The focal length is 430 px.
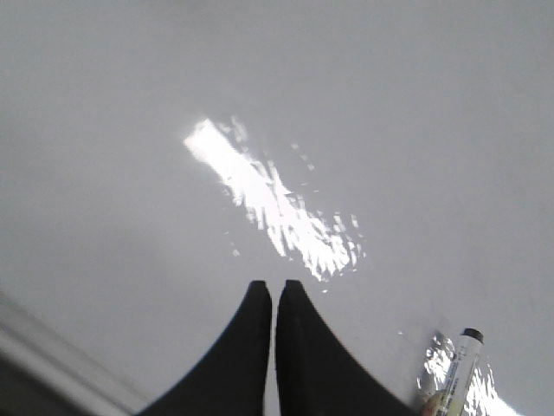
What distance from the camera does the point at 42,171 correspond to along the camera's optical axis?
19.9 cm

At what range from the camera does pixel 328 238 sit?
10.91 inches

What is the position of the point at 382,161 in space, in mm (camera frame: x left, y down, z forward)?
(-75, -21, 308)

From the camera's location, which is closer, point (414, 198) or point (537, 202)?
point (414, 198)

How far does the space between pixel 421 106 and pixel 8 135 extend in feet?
0.902

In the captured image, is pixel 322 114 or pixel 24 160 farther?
pixel 322 114

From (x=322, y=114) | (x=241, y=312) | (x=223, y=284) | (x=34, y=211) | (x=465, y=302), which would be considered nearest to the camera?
(x=241, y=312)

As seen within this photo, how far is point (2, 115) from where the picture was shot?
7.63 inches

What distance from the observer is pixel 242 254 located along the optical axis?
24.5 centimetres

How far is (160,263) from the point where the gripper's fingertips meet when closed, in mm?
120

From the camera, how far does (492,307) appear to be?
34.9 cm

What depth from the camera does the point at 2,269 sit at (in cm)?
18.6

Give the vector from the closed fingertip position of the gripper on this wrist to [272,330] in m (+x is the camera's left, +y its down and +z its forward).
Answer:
(0.002, 0.029, 0.074)

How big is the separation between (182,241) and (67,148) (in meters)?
0.072

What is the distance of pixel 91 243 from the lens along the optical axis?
20.5 centimetres

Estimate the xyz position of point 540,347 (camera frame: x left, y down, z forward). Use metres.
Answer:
(-0.227, 0.135, 0.372)

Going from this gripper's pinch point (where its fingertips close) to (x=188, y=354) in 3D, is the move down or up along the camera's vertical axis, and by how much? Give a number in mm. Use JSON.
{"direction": "down", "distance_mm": 51}

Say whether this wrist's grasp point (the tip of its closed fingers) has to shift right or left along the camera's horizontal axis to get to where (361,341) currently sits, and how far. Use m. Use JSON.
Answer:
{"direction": "right", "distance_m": 0.055}

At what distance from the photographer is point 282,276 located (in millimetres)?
257

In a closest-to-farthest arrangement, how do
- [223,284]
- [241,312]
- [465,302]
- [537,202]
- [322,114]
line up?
[241,312] → [223,284] → [322,114] → [465,302] → [537,202]

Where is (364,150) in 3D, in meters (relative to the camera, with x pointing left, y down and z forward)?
(-0.062, -0.028, 0.301)

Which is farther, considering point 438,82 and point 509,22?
point 509,22

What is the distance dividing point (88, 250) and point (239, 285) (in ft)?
0.268

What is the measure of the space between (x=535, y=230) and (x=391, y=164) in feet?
0.576

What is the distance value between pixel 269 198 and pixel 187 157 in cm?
5.6

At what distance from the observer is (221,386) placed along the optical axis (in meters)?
0.067

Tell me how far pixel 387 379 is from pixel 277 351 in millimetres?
218
